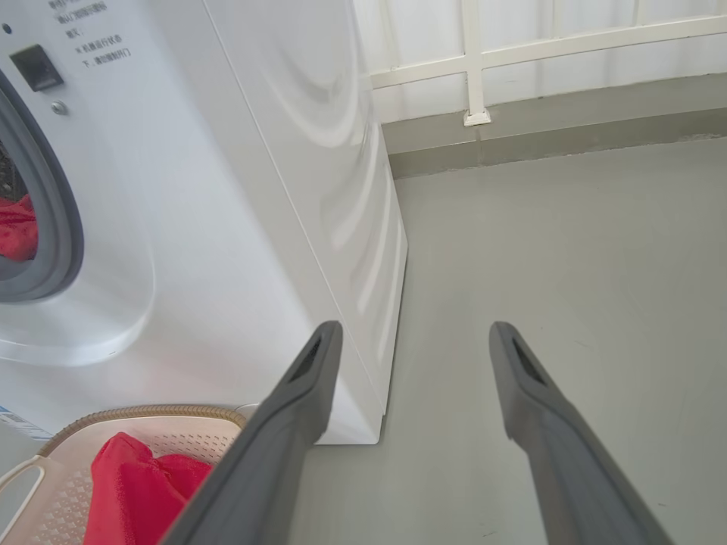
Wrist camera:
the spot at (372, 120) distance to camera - 0.537 metres.
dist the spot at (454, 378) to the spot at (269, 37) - 0.425 metres.
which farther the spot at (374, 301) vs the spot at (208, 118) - The spot at (374, 301).
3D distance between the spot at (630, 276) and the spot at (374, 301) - 0.393 metres.
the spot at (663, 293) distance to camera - 0.484 metres.
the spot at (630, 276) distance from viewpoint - 0.521 metres.
